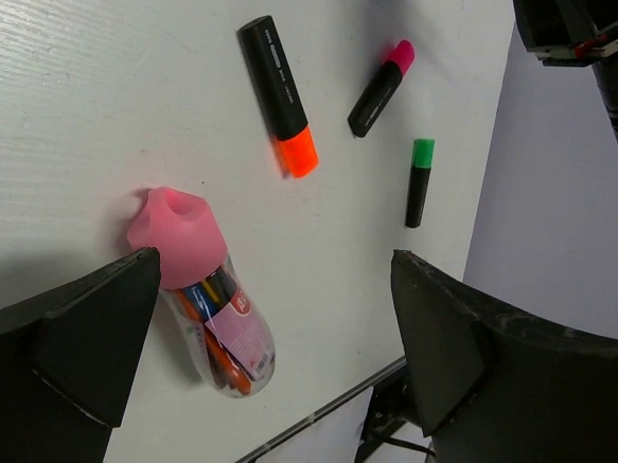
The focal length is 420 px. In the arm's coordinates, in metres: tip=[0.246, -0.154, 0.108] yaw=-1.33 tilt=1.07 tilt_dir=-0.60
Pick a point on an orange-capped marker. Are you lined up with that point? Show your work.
Orange-capped marker: at (266, 57)
Going straight down, the gripper lands at: (160, 227)
Offset right in the image ≈ 0.094 m
Offset up in the image ≈ 0.080 m
Image right, in the arm's axes = (cos(yaw), sin(yaw)) = (cos(-1.33), sin(-1.33)) = (0.238, -0.971)
Image up, in the arm's axes = (-sin(yaw), cos(yaw)) = (0.971, 0.238)
Move = offset right · image right + offset up · image up = 0.094 · (0.238, -0.971) + 0.080 · (0.971, 0.238) = (0.100, -0.072) m
Goal = tip + move = (0.246, -0.154) + (0.100, -0.072) = (0.346, -0.226) m
Distance to move = √(0.100² + (-0.072)²) = 0.123 m
Lined up (within 0.02 m)? 0.123 ≥ 0.02, so no
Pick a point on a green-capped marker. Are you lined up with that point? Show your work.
Green-capped marker: at (424, 145)
Going straight down, the gripper lands at: (160, 227)
Offset right in the image ≈ 0.362 m
Offset up in the image ≈ 0.008 m
Image right, in the arm's axes = (cos(yaw), sin(yaw)) = (cos(-1.33), sin(-1.33)) = (0.238, -0.971)
Image up, in the arm's axes = (-sin(yaw), cos(yaw)) = (0.971, 0.238)
Move = offset right · image right + offset up · image up = 0.362 · (0.238, -0.971) + 0.008 · (0.971, 0.238) = (0.094, -0.350) m
Goal = tip + move = (0.246, -0.154) + (0.094, -0.350) = (0.340, -0.504) m
Distance to move = √(0.094² + (-0.350)²) = 0.362 m
Lined up (within 0.02 m)? 0.362 ≥ 0.02, so no
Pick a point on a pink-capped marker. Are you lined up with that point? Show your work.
Pink-capped marker: at (386, 81)
Going straight down, the gripper lands at: (160, 227)
Offset right in the image ≈ 0.249 m
Offset up in the image ≈ 0.073 m
Image right, in the arm's axes = (cos(yaw), sin(yaw)) = (cos(-1.33), sin(-1.33)) = (0.238, -0.971)
Image up, in the arm's axes = (-sin(yaw), cos(yaw)) = (0.971, 0.238)
Move = offset right · image right + offset up · image up = 0.249 · (0.238, -0.971) + 0.073 · (0.971, 0.238) = (0.130, -0.224) m
Goal = tip + move = (0.246, -0.154) + (0.130, -0.224) = (0.376, -0.378) m
Distance to move = √(0.130² + (-0.224)²) = 0.259 m
Lined up (within 0.02 m)? 0.259 ≥ 0.02, so no
